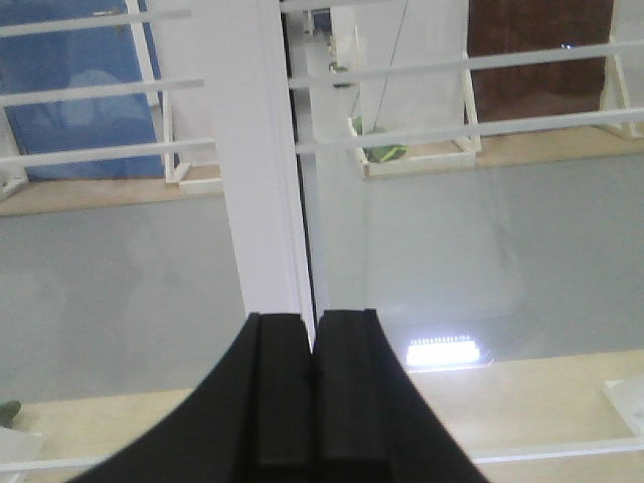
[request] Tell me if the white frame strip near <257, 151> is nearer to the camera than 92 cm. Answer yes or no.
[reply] yes
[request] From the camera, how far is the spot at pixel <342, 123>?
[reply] around 49.3 cm
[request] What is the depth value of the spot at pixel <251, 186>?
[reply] around 49.7 cm
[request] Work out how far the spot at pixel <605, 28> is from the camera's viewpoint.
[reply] around 45.5 cm
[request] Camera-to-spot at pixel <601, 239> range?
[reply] around 56.5 cm
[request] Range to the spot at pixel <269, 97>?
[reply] around 46.0 cm
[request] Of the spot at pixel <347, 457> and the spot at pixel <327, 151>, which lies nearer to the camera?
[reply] the spot at pixel <347, 457>
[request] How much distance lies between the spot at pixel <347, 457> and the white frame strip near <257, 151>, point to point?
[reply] around 42.5 cm
